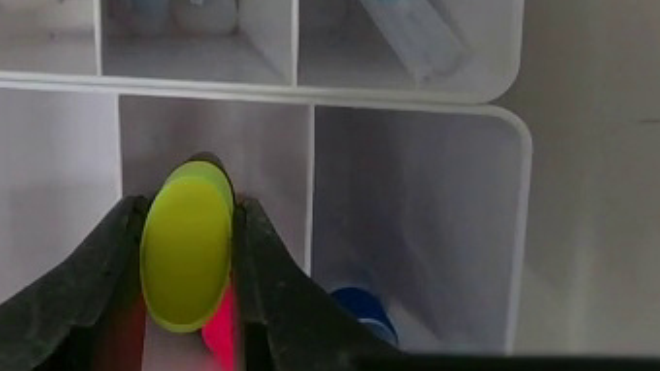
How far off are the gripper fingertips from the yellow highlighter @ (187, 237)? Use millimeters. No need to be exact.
6
